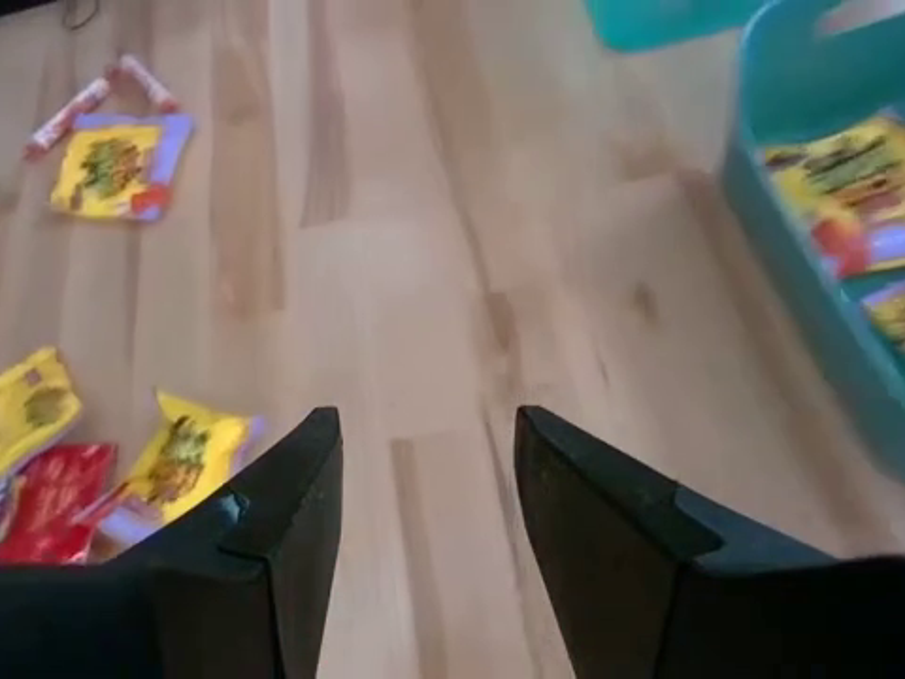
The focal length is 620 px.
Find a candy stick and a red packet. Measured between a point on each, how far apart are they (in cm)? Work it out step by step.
Candy stick: pixel (97, 91), depth ≈ 41.6 cm
Red packet: pixel (14, 529), depth ≈ 26.6 cm
Offset in the image plane ≈ 25.4 cm
Depth offset = 41.6 - 26.6 = 15.0 cm
Distance = sqrt(offset in the image plane^2 + depth offset^2) = sqrt(25.4^2 + 15.0^2) = 29.5 cm
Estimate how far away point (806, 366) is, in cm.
25.5
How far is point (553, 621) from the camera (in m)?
0.234
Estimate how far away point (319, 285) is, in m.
0.321
